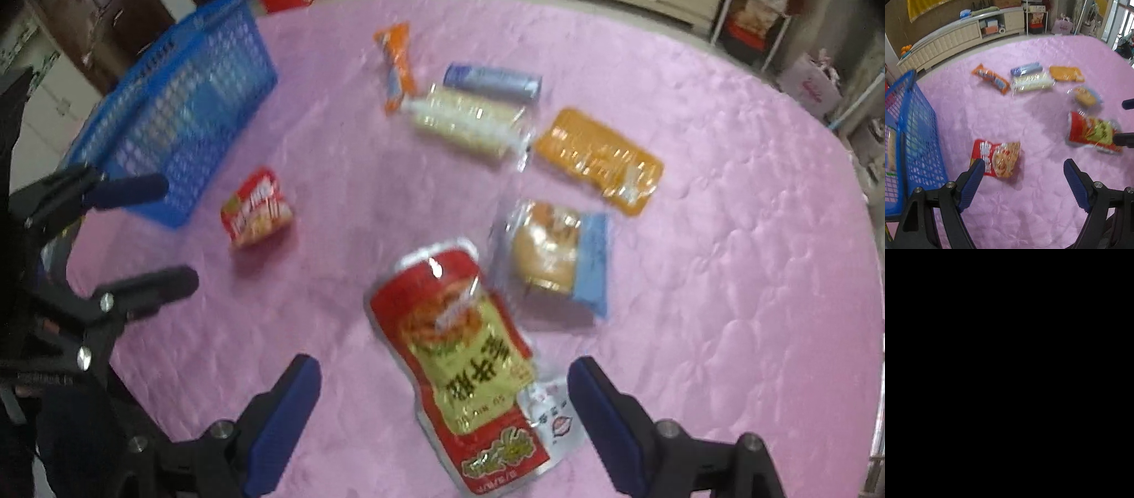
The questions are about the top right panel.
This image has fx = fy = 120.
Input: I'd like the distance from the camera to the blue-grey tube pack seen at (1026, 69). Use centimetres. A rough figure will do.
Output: 28cm.
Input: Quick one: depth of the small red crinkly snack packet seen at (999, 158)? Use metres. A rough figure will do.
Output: 0.20m.
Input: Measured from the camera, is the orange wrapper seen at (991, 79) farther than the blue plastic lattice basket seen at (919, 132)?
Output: Yes.
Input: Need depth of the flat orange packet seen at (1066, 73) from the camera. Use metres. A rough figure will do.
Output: 0.27m.
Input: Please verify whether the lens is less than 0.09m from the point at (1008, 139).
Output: No.
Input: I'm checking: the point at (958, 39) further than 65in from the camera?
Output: No.
